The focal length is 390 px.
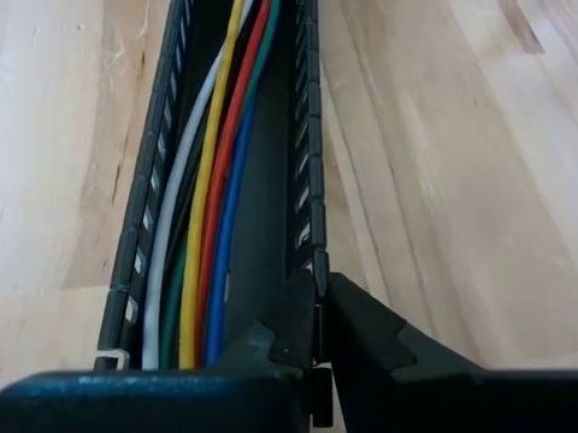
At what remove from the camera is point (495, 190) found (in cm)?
17.6

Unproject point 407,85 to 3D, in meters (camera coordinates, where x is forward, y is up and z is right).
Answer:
(0.196, 0.065, 0.059)

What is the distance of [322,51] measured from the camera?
198mm

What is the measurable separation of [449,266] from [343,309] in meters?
0.093

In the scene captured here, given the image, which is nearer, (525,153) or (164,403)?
(164,403)

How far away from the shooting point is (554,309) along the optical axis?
0.156 meters

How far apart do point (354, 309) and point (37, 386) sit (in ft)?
0.192

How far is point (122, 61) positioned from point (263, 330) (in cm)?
15.8

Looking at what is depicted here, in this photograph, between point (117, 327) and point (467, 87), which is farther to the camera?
point (467, 87)

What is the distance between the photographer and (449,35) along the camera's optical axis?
0.711 ft

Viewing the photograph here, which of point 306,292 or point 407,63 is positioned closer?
point 306,292

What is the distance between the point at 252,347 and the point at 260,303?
0.246 ft

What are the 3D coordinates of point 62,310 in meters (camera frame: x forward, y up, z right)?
(0.129, -0.032, -0.077)

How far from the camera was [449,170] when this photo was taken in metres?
0.178

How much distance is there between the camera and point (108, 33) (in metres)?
0.183

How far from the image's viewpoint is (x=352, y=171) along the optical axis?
0.170 metres

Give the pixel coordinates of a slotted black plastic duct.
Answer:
(299, 181)

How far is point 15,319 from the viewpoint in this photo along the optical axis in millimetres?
126

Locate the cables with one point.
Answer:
[211, 194]
